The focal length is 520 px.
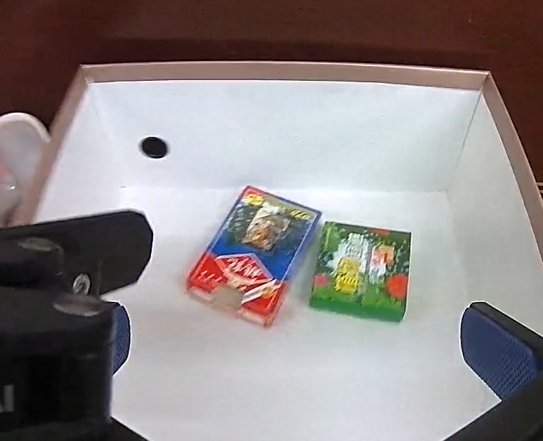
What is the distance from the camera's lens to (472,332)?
0.13 meters

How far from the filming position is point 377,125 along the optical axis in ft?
1.14

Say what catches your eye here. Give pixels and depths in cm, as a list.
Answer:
- green pack [360, 270]: 33.7 cm
- white open box [283, 71]: 31.4 cm
- red-and-blue card pack [254, 255]: 34.9 cm

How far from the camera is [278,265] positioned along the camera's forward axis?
34.4 cm

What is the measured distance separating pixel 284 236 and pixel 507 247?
147mm

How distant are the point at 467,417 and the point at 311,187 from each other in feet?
0.66

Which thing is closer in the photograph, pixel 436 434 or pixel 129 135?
pixel 436 434

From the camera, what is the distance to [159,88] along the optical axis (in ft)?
1.07

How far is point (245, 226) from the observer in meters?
0.36

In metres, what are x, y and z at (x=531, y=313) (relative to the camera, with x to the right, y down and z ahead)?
(0.133, 0.050, 0.249)

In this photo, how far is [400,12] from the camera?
11.41 inches

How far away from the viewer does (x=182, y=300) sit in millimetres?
347

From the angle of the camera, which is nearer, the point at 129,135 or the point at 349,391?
the point at 349,391

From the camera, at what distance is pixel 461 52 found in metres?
0.31

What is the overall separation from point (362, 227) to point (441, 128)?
86 millimetres

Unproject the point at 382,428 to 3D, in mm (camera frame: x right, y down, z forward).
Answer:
(64, 125, 295)

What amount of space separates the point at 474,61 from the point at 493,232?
0.11 meters

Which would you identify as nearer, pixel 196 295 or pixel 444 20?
pixel 444 20
